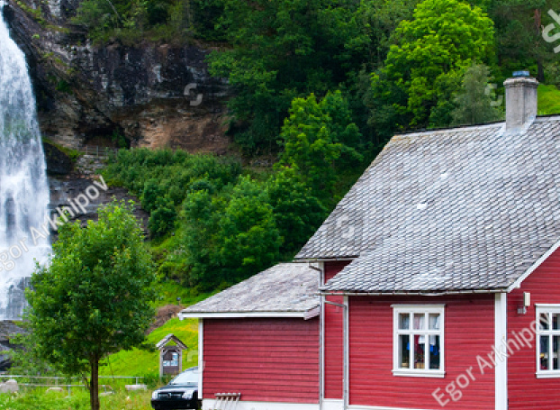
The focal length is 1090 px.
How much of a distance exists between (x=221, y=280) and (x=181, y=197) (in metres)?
10.6

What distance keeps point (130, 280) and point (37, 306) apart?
8.71ft

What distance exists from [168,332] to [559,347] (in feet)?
94.4

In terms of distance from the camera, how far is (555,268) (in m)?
24.1

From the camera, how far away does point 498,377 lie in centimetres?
2254

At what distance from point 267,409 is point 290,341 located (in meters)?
1.94

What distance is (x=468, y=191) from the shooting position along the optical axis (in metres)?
27.5

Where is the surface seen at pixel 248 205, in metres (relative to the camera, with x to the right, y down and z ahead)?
(-1.60, 0.02, 56.86)

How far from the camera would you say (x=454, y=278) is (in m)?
23.6

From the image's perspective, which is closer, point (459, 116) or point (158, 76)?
point (459, 116)

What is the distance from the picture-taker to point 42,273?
30773mm

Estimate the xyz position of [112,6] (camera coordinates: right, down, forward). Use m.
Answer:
(-10.97, -12.96, 73.18)

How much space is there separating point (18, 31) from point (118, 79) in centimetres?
672

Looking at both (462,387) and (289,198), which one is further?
(289,198)

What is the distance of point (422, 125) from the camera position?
65.1 meters

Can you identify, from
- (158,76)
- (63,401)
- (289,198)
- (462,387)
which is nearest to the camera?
(462,387)

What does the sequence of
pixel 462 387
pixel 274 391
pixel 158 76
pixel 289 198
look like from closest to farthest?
pixel 462 387
pixel 274 391
pixel 289 198
pixel 158 76

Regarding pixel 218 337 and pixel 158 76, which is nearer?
pixel 218 337

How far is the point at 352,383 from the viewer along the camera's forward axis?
25.9m

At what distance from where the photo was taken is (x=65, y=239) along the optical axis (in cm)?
3062

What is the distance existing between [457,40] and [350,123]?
835 centimetres

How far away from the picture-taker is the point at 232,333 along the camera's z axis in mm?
29766

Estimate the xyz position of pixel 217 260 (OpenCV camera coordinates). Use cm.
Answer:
(-322, 291, 5656)
